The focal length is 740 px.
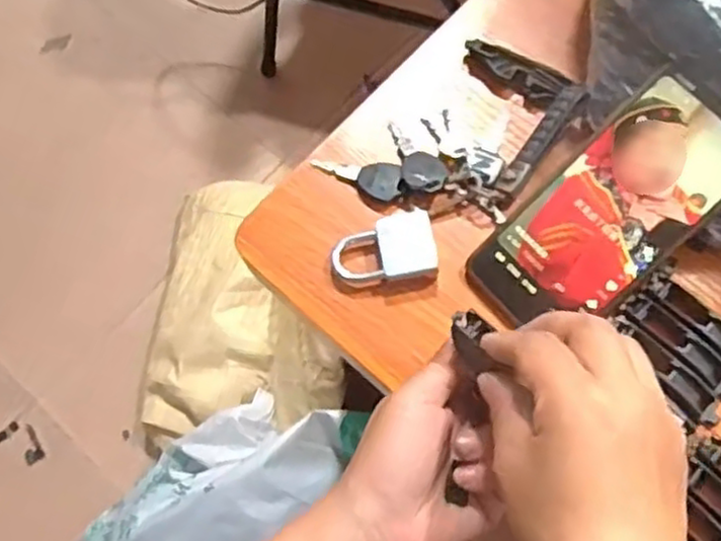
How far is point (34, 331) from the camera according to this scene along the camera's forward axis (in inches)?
43.54

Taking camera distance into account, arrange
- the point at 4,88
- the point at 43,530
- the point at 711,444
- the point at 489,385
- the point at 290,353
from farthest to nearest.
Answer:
the point at 4,88
the point at 43,530
the point at 290,353
the point at 711,444
the point at 489,385

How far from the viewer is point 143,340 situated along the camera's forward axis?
108.5 cm

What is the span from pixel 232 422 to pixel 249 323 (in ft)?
0.454

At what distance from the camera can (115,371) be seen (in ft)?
3.500

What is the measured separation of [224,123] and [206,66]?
100 millimetres

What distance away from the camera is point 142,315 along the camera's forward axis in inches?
43.50

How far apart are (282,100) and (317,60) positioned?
0.280ft

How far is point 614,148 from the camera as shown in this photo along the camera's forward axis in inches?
16.57

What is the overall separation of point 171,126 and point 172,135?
1.5 cm

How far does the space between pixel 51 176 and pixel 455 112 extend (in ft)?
3.093

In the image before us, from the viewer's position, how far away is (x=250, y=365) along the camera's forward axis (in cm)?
94.6

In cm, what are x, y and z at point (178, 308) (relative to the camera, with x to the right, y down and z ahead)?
(-24.3, 5.1, 99.8)

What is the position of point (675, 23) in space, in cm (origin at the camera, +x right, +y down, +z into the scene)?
(17.5, -13.7, 40.9)

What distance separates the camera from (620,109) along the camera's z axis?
42.5 centimetres

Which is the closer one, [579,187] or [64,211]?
[579,187]

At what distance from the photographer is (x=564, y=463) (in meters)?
0.266

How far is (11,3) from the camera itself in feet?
4.288

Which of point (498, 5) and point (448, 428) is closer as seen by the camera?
point (448, 428)

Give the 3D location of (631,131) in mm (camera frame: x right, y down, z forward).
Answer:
(154, -79, 419)

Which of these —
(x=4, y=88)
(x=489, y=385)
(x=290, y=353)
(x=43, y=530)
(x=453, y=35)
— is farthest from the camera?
(x=4, y=88)

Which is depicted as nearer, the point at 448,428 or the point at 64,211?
the point at 448,428

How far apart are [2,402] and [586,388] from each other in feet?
3.234
